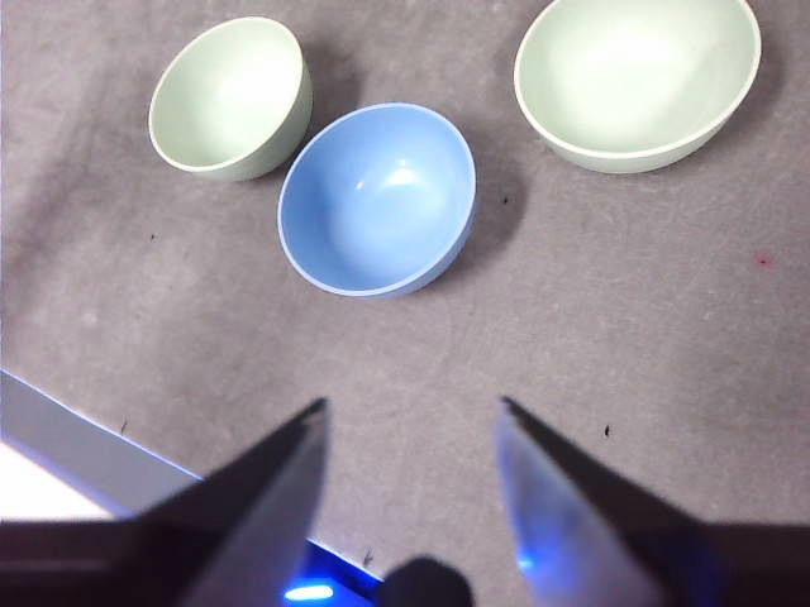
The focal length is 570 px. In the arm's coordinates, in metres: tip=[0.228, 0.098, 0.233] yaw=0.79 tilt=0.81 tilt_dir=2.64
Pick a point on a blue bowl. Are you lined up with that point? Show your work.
Blue bowl: pixel (377, 202)
Going straight down, the gripper lands at: (519, 490)
Gap right in the picture ≈ -0.090 m
Gap up in the picture ≈ 0.203 m
Picture right, in the arm's axes = (cos(yaw), sin(yaw)) = (cos(0.79), sin(0.79)) = (0.704, 0.710)
Picture up, in the arm's axes = (-sin(yaw), cos(yaw)) = (-0.710, 0.704)
Move = gap right × picture right + gap up × picture up = -0.090 × (0.704, 0.710) + 0.203 × (-0.710, 0.704) = (-0.207, 0.079) m
New position = tip + move = (0.228, 0.098) + (-0.207, 0.079) = (0.021, 0.177) m
Length of the move = √((-0.207)² + 0.079²) = 0.222 m
Lined up (within 0.02 m)? 0.222 ≥ 0.02, so no
